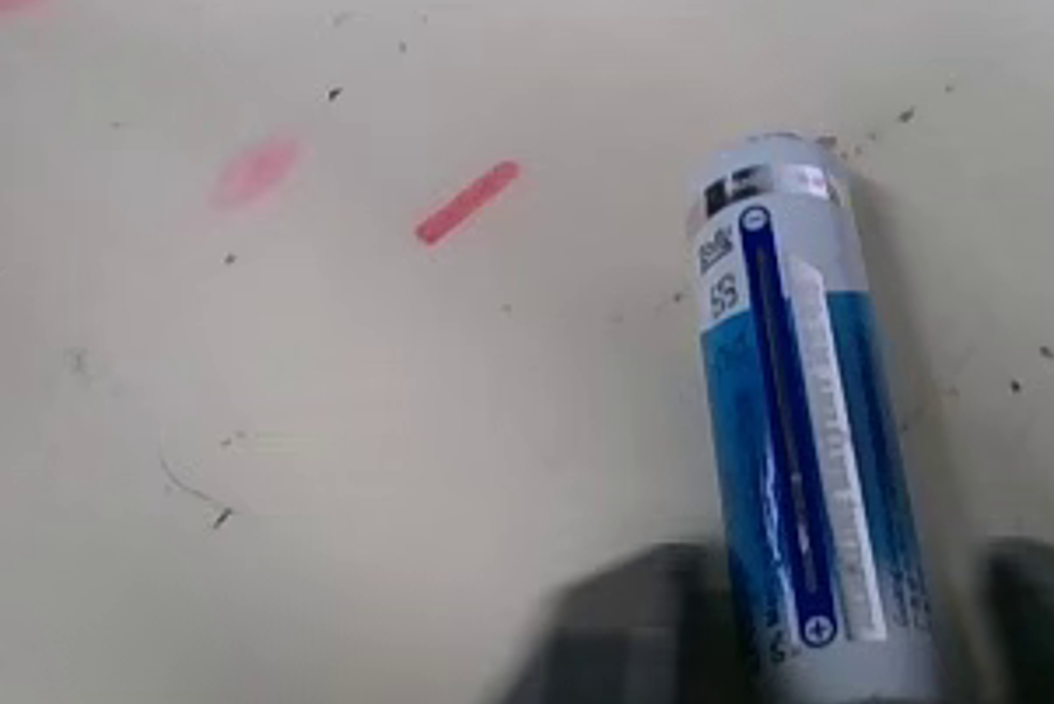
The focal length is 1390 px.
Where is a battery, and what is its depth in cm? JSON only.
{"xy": [828, 569], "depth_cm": 9.4}
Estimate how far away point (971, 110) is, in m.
0.13
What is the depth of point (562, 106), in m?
0.13
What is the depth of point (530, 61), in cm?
13.4
